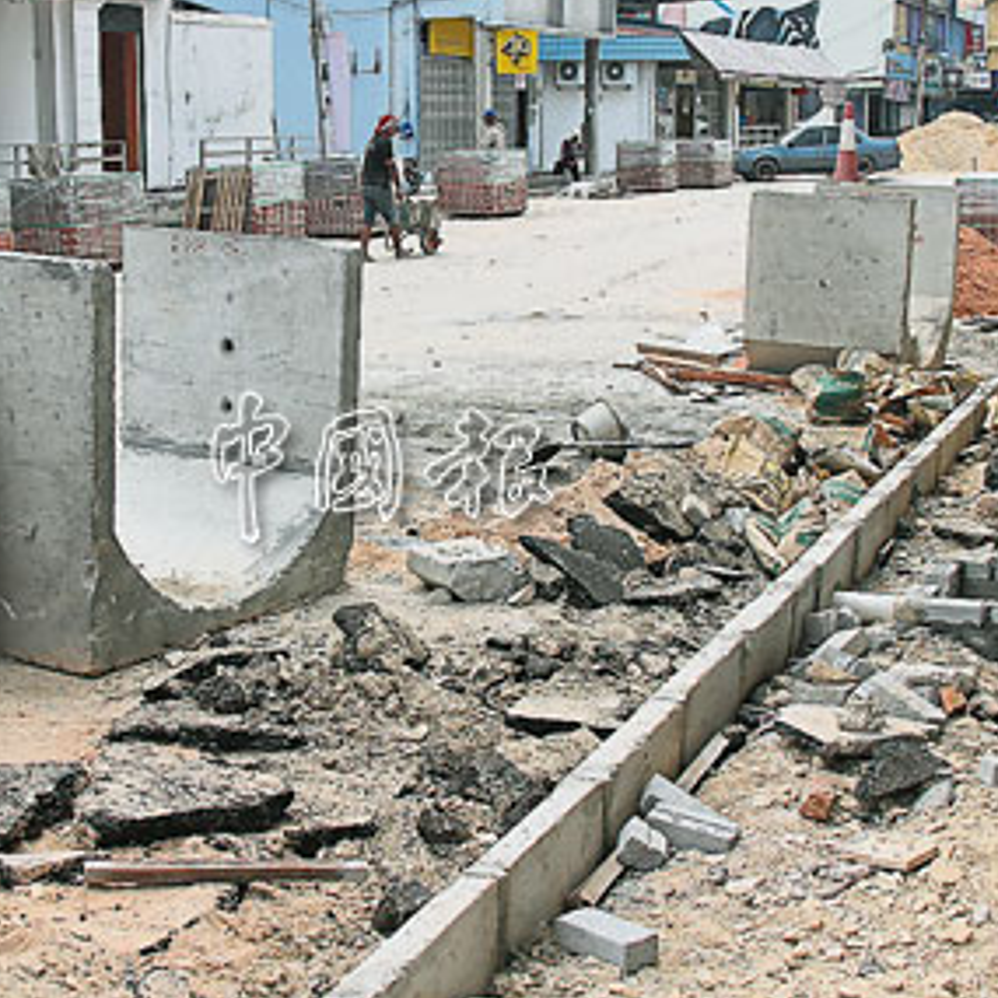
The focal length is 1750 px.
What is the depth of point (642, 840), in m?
5.070
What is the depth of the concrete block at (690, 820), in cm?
519.1
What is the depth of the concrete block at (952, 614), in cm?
704.3
